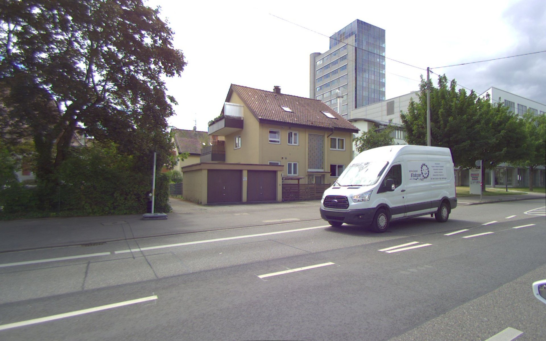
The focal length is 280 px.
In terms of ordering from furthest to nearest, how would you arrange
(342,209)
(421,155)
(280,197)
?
(280,197) > (421,155) > (342,209)

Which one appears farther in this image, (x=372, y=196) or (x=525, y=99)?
(x=525, y=99)

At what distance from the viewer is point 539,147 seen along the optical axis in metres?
34.9

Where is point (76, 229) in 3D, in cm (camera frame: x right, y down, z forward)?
(-623, 171, 878)

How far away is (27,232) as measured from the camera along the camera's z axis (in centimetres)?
812

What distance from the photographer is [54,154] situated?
11.7 m

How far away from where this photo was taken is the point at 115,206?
11729mm

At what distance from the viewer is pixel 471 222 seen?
9.38 m

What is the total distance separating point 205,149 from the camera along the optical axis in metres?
32.1

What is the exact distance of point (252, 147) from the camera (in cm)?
2453

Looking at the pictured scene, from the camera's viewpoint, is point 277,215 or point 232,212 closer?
point 277,215

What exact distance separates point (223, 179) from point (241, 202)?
1921mm

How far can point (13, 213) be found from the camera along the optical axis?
36.6 ft

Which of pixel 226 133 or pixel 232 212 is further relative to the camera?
pixel 226 133

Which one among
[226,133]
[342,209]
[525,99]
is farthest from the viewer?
[525,99]

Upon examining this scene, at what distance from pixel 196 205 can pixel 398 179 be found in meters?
11.9

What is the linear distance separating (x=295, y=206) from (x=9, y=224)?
464 inches

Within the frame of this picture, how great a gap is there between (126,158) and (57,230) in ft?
20.2

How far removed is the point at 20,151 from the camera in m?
10.7

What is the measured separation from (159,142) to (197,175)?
6289 mm

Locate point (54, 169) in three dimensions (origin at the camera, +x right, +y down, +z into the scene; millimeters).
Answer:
(-9034, -131, 11443)

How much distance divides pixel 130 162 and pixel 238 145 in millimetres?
13594

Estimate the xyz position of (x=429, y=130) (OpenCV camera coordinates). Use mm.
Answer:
(13981, -3683, 25366)
